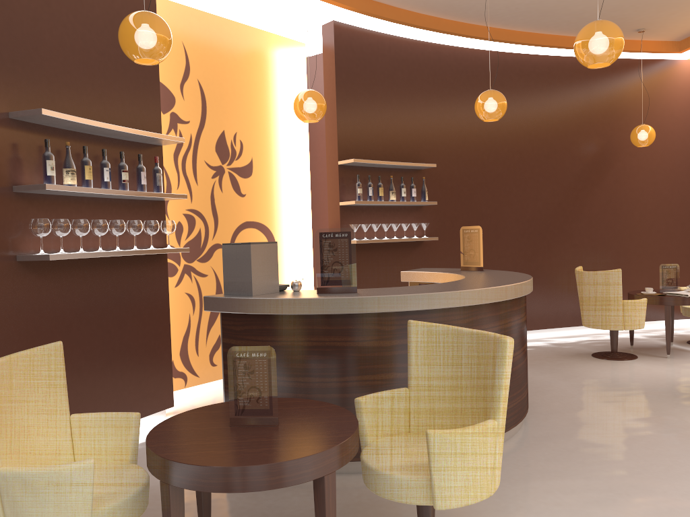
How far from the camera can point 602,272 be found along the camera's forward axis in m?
6.41

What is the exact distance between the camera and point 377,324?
142 inches

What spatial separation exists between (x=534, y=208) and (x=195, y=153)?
455 centimetres

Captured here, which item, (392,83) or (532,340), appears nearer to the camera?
(392,83)

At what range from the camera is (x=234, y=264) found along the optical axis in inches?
153

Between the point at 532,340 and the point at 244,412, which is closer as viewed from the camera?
the point at 244,412

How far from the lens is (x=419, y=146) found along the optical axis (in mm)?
7259

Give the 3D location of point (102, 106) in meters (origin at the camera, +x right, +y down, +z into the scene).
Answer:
(-1.76, -1.10, 4.33)

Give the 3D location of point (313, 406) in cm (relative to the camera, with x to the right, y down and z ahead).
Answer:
(-14, 69, 276)

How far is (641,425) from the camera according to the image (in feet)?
14.4

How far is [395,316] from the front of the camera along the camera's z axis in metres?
3.62

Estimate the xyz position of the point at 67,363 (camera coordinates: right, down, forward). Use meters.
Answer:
(-1.86, 0.70, 4.01)

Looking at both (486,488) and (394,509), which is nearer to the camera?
(486,488)

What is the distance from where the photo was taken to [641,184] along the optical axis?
27.6 ft

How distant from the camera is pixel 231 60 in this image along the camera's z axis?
6364mm

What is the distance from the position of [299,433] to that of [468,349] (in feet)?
3.22

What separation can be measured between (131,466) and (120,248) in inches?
85.9

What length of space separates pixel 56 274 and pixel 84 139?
3.19 feet

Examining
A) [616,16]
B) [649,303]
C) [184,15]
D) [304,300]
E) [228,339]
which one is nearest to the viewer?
[304,300]

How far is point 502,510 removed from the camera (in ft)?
10.3

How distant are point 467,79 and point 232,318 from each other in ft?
16.9

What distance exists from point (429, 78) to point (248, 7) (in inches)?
92.6

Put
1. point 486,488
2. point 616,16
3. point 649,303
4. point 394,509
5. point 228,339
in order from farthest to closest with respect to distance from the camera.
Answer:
point 616,16 → point 649,303 → point 228,339 → point 394,509 → point 486,488
